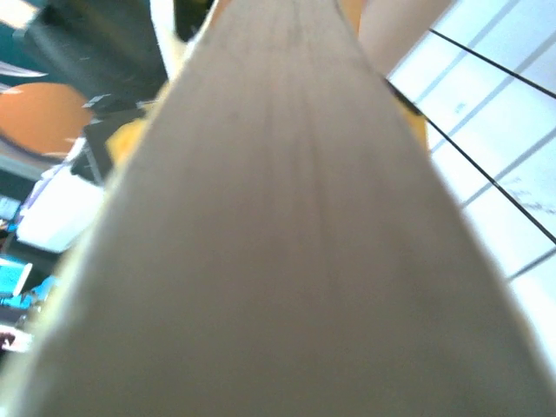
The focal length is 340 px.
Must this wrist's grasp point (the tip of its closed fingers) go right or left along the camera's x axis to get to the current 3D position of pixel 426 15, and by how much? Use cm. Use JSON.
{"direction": "right", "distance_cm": 24.9}

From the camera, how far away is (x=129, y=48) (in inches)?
8.02

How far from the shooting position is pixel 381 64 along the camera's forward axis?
2.056ft

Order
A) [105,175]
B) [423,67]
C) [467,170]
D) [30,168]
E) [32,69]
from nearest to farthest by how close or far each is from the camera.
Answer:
[105,175], [467,170], [423,67], [32,69], [30,168]

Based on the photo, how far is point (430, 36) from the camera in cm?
55.5

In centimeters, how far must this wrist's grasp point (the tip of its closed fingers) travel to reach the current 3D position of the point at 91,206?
29.1

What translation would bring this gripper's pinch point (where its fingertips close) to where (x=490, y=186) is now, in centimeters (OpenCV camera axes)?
(23.7, -6.3, 28.9)

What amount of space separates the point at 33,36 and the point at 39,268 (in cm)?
31.7

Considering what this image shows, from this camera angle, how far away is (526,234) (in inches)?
13.09

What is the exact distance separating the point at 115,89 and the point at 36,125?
581 mm

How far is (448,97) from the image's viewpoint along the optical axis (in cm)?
47.8

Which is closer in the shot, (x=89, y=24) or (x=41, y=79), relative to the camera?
(x=89, y=24)

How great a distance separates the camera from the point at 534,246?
1.062 ft

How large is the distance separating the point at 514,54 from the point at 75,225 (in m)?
0.548

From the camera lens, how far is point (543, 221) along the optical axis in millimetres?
325

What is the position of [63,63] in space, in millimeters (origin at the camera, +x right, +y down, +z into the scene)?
(-129, -90, 205)

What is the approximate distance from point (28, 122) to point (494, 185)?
2.576 feet

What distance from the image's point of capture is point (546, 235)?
1.046 ft

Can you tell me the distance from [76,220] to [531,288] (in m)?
0.443

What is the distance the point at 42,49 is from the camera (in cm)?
20.0

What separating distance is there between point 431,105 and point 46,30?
1.548 ft

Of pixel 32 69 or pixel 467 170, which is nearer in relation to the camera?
pixel 467 170

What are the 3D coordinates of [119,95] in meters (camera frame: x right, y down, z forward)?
(-0.102, -0.075, 0.219)

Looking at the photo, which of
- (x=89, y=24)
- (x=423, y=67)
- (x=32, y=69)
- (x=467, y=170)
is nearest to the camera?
(x=89, y=24)

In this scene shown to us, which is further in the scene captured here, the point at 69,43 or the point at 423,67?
the point at 423,67

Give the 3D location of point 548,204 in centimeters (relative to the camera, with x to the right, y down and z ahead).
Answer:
(26.1, -0.7, 32.7)
